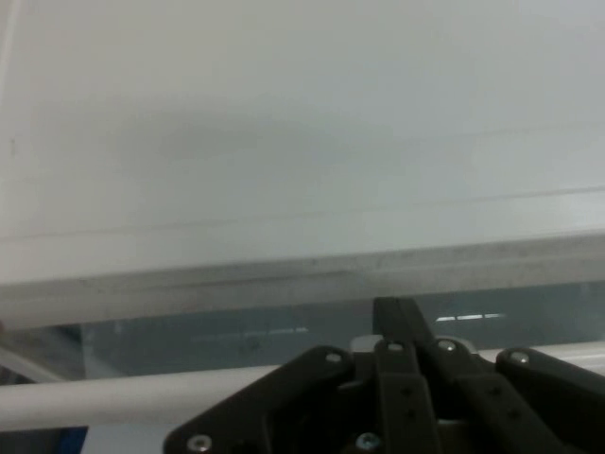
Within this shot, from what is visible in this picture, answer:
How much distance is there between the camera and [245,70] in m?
0.285

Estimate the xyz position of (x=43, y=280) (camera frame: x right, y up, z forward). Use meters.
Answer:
(-0.111, -0.023, 0.247)

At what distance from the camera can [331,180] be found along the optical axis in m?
0.256

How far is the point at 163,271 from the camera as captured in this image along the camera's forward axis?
24.5cm

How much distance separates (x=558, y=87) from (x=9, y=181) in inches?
10.10

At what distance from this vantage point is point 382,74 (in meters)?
0.276

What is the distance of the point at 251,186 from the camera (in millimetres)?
258

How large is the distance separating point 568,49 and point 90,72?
23.4cm

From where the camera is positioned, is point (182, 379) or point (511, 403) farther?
point (182, 379)

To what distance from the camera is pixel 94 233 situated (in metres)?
0.254

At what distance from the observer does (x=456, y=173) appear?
0.252 metres

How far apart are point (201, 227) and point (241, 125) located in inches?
2.16

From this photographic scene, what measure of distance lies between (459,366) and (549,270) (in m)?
0.143

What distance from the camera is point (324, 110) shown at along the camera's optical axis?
0.271 m

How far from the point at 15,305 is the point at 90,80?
0.377 ft

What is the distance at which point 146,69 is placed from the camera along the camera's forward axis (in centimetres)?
29.0

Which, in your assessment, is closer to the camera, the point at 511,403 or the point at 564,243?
the point at 511,403

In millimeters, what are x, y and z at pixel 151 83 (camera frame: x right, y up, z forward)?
(-75, 71, 286)

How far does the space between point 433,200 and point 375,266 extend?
0.124 feet

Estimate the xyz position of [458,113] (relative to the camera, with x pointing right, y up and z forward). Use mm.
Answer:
(71, 52, 263)
